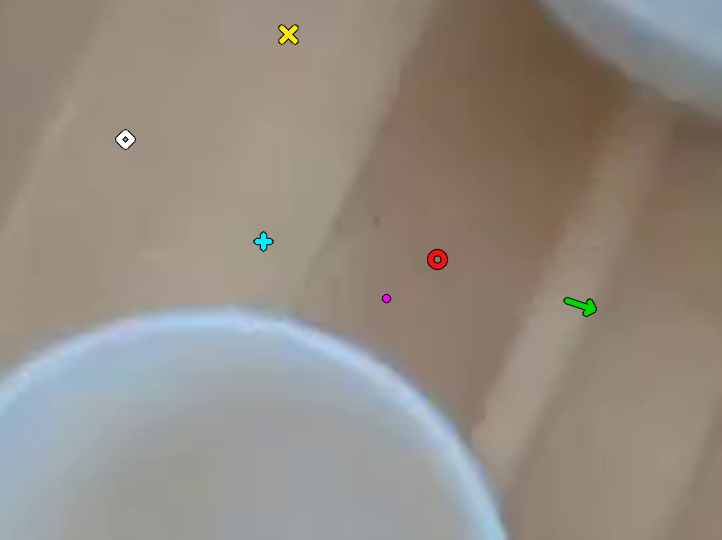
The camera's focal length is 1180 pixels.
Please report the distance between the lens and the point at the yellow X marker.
About 10.5 inches
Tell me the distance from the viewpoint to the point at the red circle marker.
About 9.9 inches
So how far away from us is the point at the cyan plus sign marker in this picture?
About 10.0 inches
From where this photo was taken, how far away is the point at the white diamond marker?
About 10.3 inches
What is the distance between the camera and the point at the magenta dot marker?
About 9.8 inches
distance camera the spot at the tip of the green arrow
About 9.7 inches
